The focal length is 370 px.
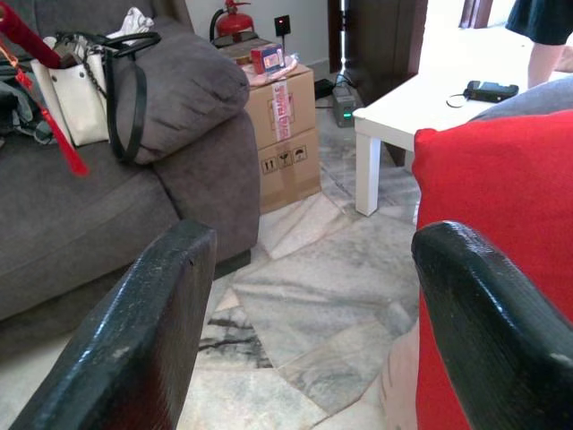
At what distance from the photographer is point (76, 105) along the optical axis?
0.71 metres

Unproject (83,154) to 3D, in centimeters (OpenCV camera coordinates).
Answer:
(-42.2, -11.8, 73.3)

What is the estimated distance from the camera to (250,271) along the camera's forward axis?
3.285 feet

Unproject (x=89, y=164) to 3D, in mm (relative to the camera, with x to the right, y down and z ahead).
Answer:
(-398, -95, 709)

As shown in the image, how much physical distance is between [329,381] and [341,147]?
0.87 metres

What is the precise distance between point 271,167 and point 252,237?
242mm

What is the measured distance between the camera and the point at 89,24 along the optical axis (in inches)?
36.22

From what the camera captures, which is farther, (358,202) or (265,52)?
(358,202)

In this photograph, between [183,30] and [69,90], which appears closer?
[69,90]

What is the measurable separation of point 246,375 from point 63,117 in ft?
2.16

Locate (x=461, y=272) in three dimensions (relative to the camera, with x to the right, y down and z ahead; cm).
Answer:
(3.5, 1.2, 7.5)

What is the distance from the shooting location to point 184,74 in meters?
0.66

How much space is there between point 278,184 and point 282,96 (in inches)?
10.38

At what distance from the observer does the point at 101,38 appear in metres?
0.86

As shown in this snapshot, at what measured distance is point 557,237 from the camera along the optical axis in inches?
9.40

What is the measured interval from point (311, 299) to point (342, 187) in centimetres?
44.0

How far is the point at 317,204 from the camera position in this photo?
116.7 centimetres

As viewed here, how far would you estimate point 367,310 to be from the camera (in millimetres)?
880

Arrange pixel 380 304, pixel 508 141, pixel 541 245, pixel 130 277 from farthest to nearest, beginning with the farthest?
pixel 380 304
pixel 508 141
pixel 541 245
pixel 130 277

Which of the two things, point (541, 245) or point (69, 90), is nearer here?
point (541, 245)

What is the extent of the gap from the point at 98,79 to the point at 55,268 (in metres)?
0.37

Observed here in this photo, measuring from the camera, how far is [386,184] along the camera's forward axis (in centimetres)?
120.6

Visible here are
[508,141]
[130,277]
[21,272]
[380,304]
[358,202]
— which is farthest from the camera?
[358,202]
